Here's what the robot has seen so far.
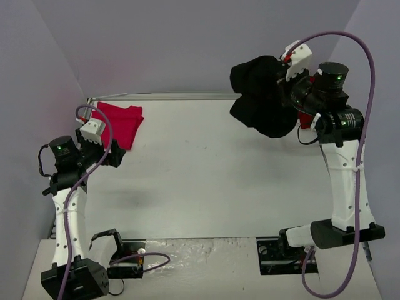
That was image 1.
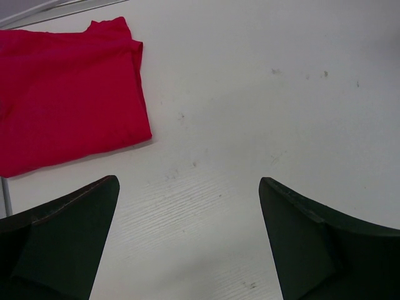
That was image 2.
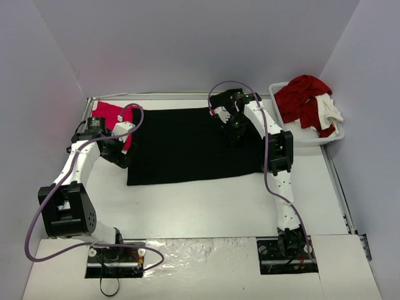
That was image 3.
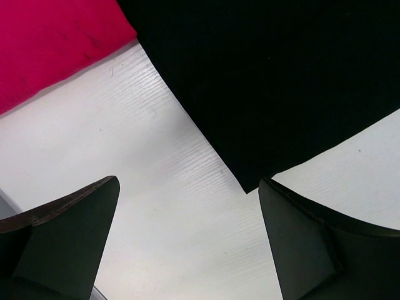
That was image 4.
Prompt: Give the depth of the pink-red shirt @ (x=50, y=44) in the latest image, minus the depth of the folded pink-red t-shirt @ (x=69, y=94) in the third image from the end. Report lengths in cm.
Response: -19.7

